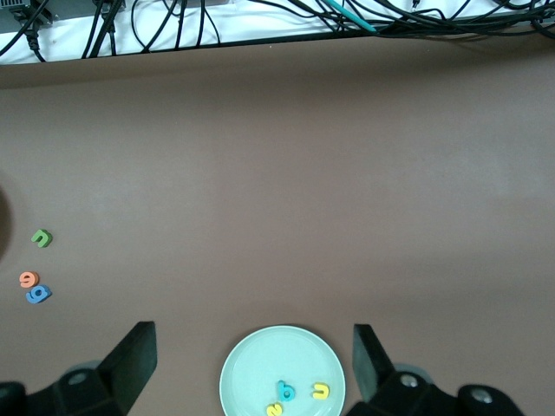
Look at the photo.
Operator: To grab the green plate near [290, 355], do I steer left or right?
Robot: right
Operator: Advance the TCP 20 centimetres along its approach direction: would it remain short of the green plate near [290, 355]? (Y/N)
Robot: Y
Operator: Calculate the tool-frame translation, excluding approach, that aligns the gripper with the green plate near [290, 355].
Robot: right: 3.1 centimetres, then down: 22.3 centimetres
